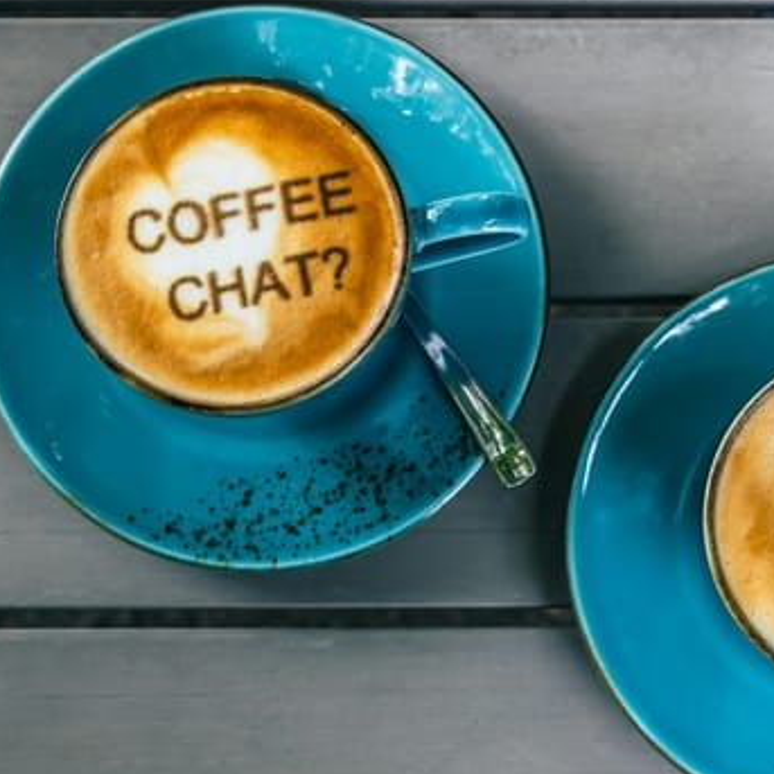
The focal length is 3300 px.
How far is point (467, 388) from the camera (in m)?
0.893
